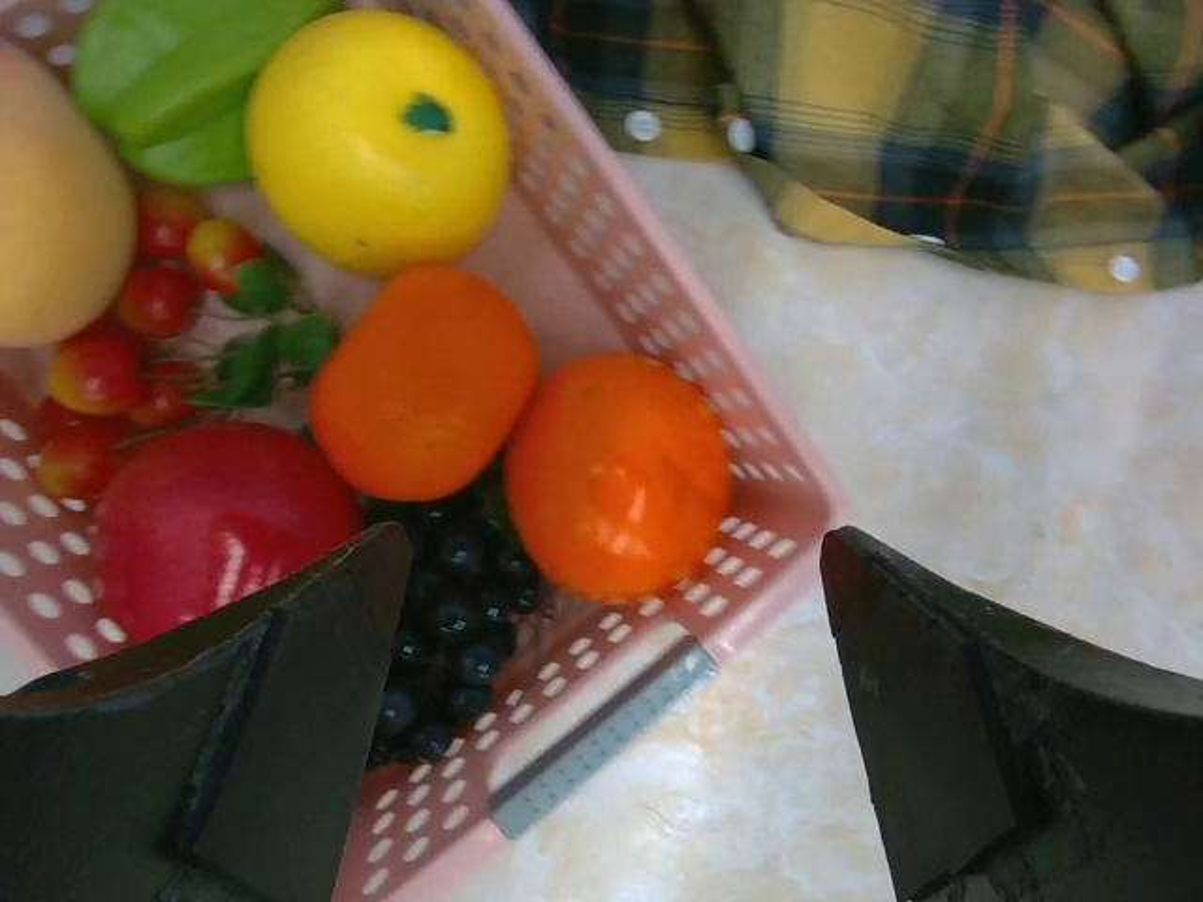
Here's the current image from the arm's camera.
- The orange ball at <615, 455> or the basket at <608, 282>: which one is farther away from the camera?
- The basket.
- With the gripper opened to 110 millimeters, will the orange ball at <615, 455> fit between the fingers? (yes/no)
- Yes.
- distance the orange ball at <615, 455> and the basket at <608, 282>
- Around 75 millimeters.
